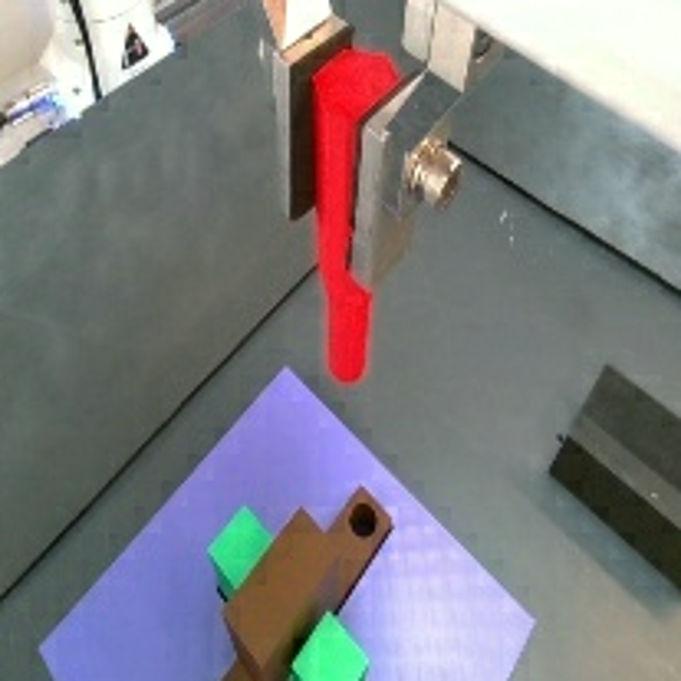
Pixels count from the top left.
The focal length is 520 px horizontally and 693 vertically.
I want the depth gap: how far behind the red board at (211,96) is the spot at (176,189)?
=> I don't see a red board.
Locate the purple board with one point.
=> (452,597)
